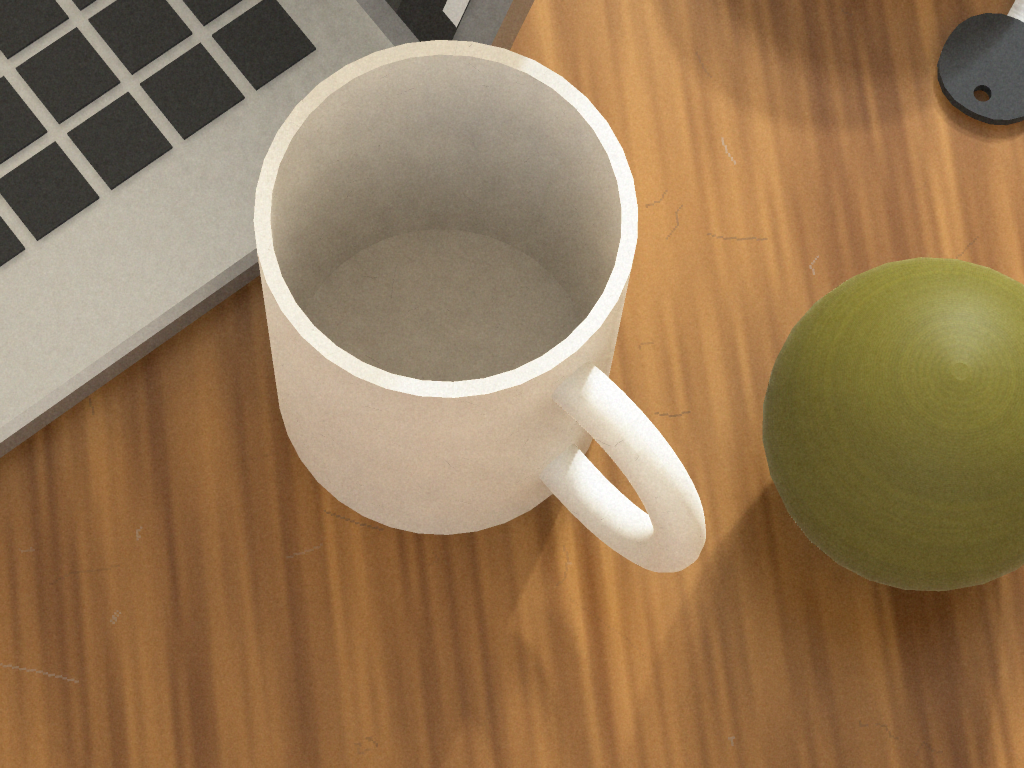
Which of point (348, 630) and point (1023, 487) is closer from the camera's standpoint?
point (1023, 487)

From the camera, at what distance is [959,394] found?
0.538 m

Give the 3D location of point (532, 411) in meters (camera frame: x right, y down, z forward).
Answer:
(0.004, 0.005, 0.528)

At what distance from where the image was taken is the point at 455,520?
585 millimetres

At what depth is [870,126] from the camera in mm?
627

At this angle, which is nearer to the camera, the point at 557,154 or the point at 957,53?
the point at 557,154

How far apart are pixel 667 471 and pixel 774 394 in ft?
0.167

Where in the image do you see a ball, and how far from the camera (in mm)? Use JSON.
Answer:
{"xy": [906, 424], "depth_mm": 539}

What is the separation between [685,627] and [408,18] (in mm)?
141

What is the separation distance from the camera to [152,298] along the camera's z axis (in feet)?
1.956

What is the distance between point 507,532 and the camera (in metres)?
0.595

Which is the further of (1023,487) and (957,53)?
(957,53)

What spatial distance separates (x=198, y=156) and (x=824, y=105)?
0.138 meters

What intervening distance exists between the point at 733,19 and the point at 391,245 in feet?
0.308

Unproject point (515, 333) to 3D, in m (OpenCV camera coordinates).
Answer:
(0.001, -0.011, 0.605)

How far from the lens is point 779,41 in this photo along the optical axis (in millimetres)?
633

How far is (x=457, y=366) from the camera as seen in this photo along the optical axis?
0.602m

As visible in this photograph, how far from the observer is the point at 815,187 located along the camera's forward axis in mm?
622
